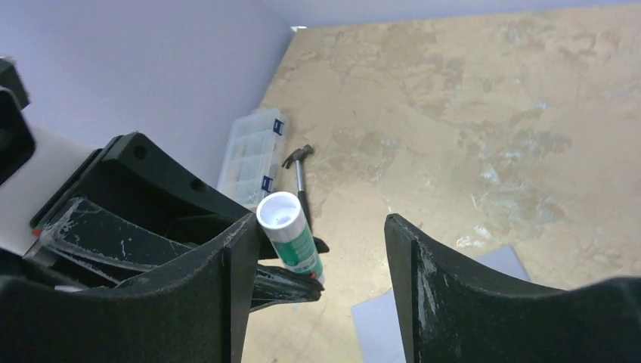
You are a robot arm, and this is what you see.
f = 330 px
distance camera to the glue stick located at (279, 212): 142mm
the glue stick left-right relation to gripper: left
